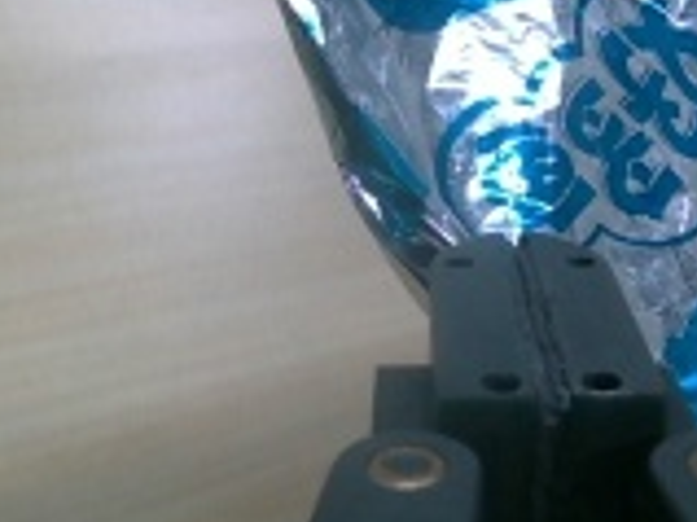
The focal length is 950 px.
Which is more close to camera, the spot at (x=50, y=291) or the spot at (x=216, y=28)?
Answer: the spot at (x=50, y=291)
Need the farther of the spot at (x=536, y=458) and the spot at (x=295, y=515) from the camera.
Answer: the spot at (x=295, y=515)
Depth-wise, which is further back, the spot at (x=523, y=427) or the spot at (x=300, y=173)?
Answer: the spot at (x=300, y=173)
How far is the spot at (x=216, y=28) located from the spot at (x=50, y=291)?
Answer: around 13.3 cm
Is the spot at (x=50, y=243) less than 10 cm away from where the picture was taken?
Answer: no
